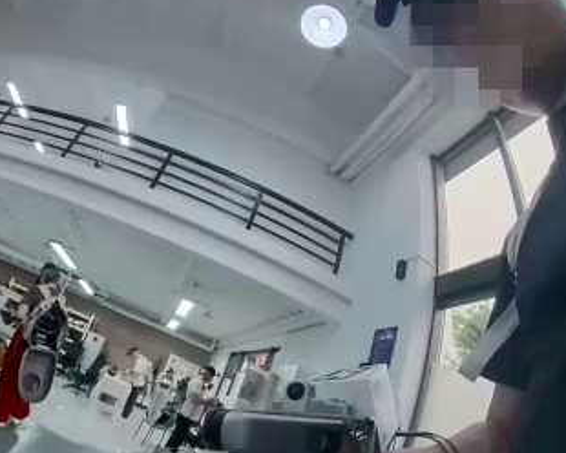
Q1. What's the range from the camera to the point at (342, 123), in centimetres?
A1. 456.1 cm

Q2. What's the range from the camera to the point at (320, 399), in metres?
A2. 0.221 m

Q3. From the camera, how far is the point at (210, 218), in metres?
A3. 3.091 m

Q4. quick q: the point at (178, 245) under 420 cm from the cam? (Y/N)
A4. Y

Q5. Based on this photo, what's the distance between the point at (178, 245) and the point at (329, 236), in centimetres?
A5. 211.3 cm

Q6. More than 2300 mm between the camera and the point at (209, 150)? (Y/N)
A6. Y

